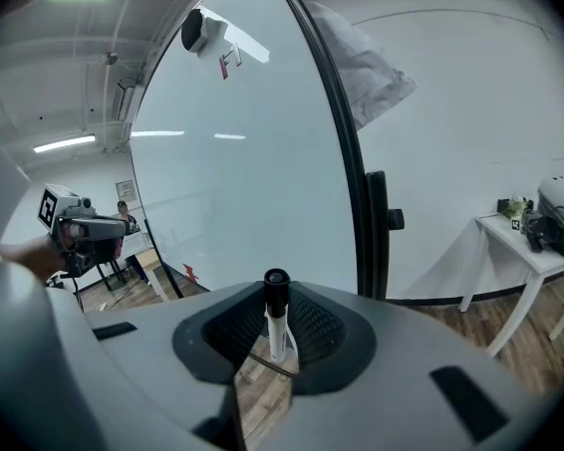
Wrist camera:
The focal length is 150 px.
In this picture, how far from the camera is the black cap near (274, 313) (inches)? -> 4.4 in
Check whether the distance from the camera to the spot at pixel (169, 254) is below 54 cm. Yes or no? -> no
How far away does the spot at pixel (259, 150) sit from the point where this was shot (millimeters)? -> 207 mm
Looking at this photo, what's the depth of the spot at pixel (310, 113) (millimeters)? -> 153 mm
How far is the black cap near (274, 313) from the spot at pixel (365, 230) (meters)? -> 0.136 m
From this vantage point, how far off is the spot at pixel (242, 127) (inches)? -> 8.1 in
